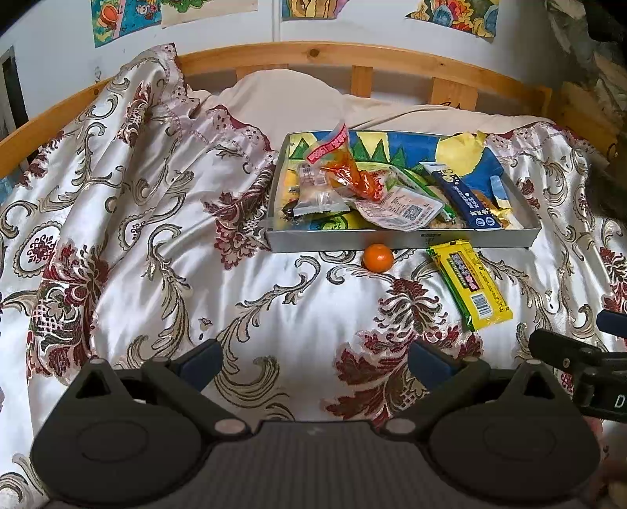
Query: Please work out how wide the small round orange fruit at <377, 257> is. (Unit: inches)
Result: 1.3 in
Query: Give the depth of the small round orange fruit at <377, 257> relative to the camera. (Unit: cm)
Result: 30.8 cm
